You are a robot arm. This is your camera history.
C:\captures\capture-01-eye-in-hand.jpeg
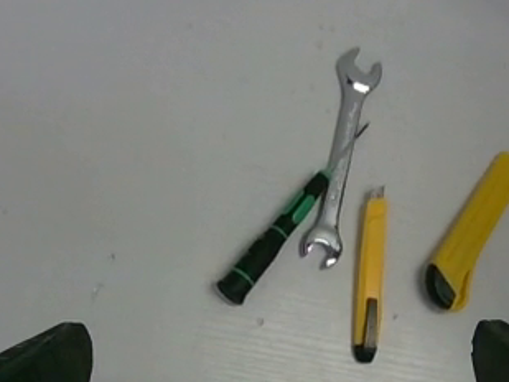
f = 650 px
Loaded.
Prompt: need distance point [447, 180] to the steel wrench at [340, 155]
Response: 3.0 inches

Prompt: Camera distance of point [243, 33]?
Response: 16.2 inches

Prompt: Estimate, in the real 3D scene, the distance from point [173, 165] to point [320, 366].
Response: 5.7 inches

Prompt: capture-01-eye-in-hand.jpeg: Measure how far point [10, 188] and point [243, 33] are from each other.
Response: 6.5 inches

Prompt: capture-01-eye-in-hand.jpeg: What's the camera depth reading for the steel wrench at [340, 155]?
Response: 15.8 inches

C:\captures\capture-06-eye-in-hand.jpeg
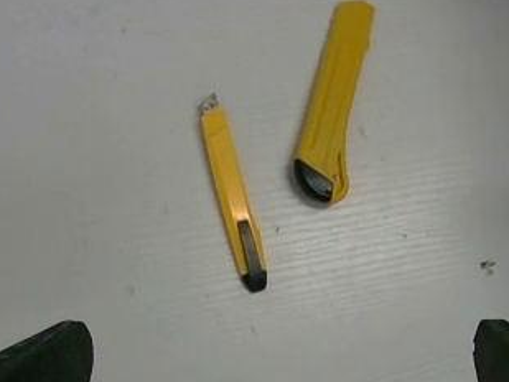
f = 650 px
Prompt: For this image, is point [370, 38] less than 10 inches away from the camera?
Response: No

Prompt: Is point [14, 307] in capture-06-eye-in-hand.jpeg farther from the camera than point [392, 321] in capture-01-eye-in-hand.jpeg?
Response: No

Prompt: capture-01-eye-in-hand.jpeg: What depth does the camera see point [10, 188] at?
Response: 14.1 inches

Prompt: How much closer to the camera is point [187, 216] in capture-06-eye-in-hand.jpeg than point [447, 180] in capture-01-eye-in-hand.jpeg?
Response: 2.7 inches

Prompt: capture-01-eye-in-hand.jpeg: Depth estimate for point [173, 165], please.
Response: 14.9 inches

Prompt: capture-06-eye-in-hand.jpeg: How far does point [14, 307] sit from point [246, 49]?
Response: 7.3 inches

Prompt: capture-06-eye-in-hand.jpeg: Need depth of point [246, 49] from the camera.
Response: 14.7 inches

